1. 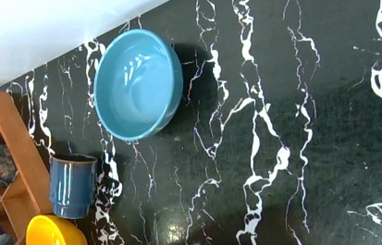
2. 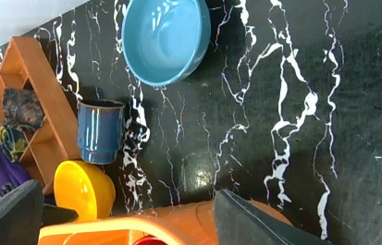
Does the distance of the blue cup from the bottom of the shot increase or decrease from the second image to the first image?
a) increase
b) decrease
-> b
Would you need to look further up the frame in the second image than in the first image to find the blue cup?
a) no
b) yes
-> b
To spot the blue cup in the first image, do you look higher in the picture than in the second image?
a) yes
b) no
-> b
